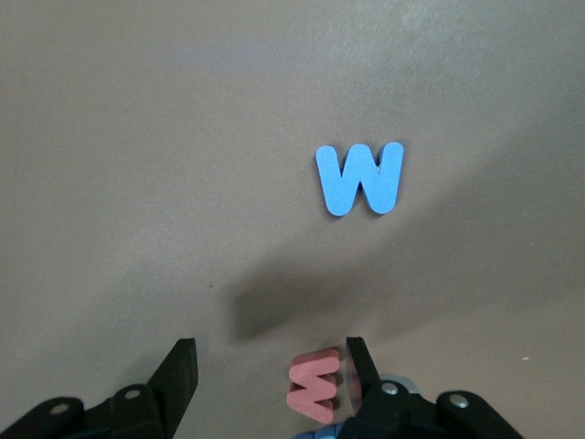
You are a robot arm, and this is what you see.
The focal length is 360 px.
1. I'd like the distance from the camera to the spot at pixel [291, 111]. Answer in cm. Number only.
16.5
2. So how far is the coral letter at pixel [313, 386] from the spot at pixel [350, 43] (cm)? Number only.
16.4
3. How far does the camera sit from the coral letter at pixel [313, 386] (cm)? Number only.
17.5
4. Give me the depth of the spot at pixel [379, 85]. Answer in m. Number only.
0.161
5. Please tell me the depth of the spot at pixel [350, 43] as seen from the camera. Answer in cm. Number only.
15.9
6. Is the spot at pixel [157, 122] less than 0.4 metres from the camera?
Yes.
